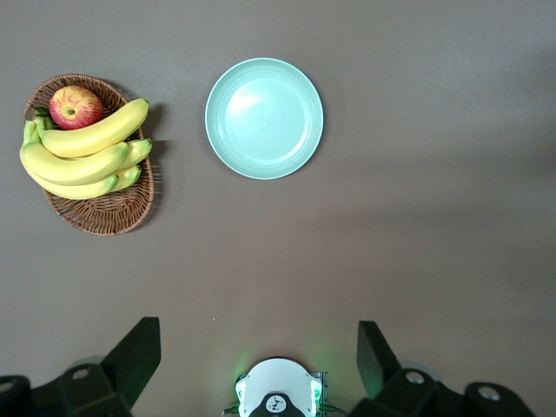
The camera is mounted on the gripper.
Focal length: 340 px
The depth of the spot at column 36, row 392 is 10 cm.
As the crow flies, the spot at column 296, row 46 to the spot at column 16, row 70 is 48 cm.
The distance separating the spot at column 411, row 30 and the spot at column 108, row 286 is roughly 74 cm.
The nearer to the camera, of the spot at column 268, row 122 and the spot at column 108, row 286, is the spot at column 268, row 122.
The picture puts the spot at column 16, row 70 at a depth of 57 cm.
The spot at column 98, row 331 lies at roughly 72 cm from the camera.
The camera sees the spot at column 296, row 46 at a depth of 56 cm.
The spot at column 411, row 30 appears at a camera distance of 55 cm.
